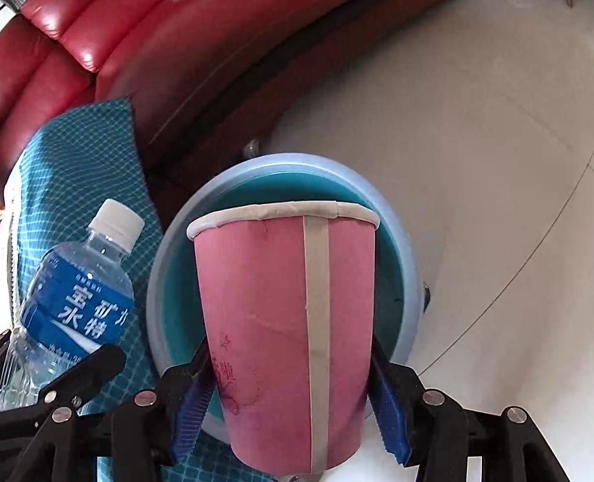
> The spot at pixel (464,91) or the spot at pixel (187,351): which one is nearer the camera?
spot at pixel (187,351)
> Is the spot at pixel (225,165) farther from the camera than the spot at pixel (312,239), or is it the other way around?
spot at pixel (225,165)
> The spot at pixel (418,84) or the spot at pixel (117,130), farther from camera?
spot at pixel (418,84)
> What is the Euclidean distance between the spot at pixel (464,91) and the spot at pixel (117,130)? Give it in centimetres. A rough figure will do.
82
